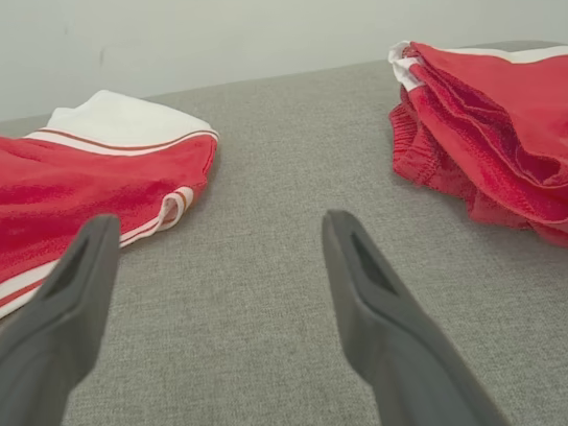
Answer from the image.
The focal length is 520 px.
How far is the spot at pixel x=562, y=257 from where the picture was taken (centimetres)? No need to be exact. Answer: 24
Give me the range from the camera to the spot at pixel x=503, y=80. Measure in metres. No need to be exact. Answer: 0.30
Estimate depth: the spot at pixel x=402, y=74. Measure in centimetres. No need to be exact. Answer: 30
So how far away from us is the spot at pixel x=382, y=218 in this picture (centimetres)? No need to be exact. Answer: 27
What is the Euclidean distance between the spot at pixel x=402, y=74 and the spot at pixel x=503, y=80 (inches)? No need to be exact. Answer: 2
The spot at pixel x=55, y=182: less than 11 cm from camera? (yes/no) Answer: no
